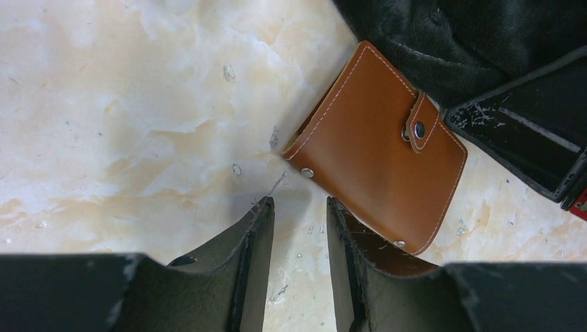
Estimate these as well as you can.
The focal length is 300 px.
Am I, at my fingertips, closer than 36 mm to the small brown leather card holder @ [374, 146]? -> No.
